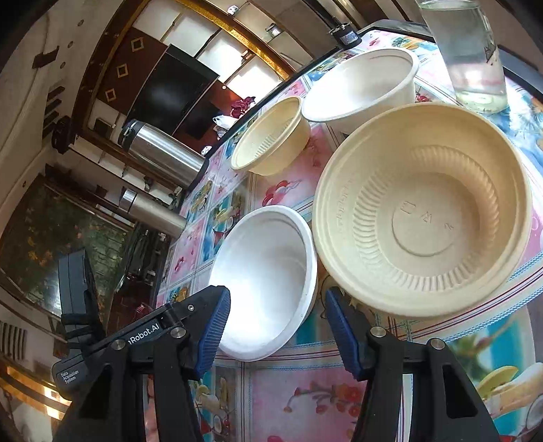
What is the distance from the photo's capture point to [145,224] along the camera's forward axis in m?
0.493

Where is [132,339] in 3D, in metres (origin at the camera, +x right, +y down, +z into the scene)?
(-0.088, 0.072, 0.098)

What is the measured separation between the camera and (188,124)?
235.7cm

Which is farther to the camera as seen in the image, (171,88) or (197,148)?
(197,148)

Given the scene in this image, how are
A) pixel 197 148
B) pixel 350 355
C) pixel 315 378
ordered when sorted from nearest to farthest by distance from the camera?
pixel 350 355
pixel 315 378
pixel 197 148

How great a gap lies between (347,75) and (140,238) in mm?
1980

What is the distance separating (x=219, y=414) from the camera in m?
0.164

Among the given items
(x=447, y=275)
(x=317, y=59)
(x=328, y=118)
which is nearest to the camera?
(x=447, y=275)

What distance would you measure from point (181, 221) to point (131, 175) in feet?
10.078

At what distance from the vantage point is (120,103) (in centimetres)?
193.7

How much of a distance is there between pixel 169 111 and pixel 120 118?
82.0cm

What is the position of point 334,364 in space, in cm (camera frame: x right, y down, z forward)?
(4.5, 10.2, 12.5)

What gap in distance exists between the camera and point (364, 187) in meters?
0.157

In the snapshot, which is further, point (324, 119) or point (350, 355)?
point (324, 119)

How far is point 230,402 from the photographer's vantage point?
16.4 centimetres

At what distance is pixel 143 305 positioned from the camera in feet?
1.255

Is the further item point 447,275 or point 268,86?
point 268,86

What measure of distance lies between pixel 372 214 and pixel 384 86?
0.181 metres

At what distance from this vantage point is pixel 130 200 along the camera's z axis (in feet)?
1.462

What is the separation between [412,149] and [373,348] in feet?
0.479

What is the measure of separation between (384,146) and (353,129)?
58mm

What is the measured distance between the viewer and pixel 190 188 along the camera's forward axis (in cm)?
64.8

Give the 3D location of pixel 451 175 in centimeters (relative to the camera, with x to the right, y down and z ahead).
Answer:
(13.4, -3.7, 11.7)
